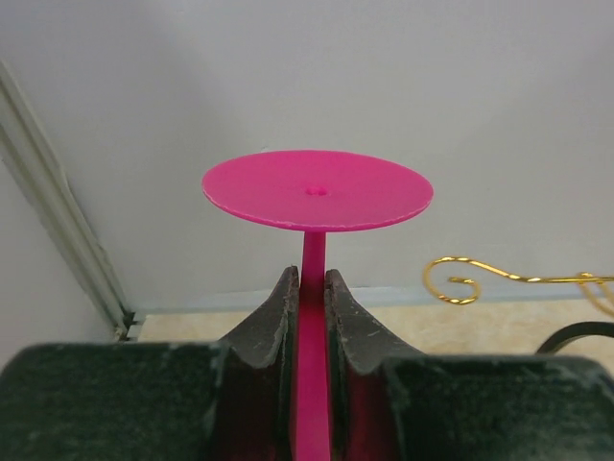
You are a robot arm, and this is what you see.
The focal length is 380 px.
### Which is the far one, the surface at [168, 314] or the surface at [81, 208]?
The surface at [168, 314]

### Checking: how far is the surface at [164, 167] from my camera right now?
0.454 m

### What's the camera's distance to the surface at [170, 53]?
0.367 m

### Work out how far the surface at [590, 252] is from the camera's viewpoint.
0.567 m

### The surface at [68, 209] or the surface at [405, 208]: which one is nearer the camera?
The surface at [405, 208]

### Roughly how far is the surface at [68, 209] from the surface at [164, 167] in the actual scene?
0.139 m

